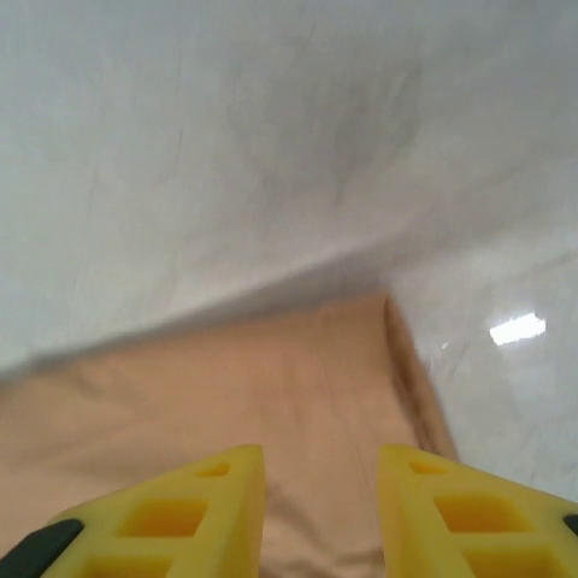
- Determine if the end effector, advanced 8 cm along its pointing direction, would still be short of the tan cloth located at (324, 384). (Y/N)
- N
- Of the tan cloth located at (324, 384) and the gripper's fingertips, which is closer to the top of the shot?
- the tan cloth located at (324, 384)
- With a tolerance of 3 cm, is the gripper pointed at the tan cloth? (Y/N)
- Y
